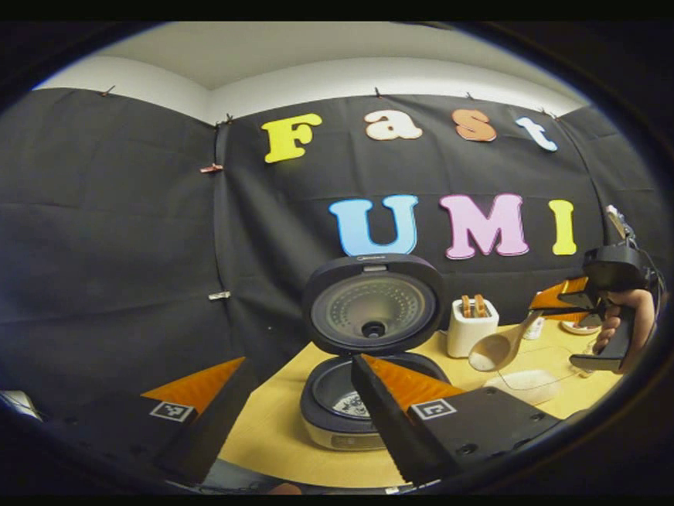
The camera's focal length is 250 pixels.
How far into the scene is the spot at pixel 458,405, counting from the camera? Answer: 7.0 centimetres
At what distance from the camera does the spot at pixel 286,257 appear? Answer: 96.1 centimetres
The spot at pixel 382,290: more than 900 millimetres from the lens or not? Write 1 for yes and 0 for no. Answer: 0
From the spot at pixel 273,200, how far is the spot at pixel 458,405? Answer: 103.0 centimetres
